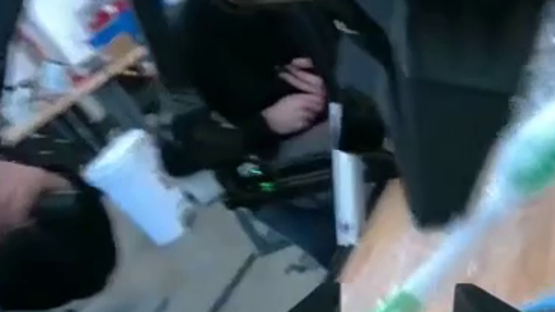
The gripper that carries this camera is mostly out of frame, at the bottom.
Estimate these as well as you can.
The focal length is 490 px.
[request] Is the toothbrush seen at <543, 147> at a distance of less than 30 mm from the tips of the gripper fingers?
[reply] No
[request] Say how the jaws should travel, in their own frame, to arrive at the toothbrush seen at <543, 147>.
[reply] Right by 37 mm / up by 30 mm / forward by 23 mm
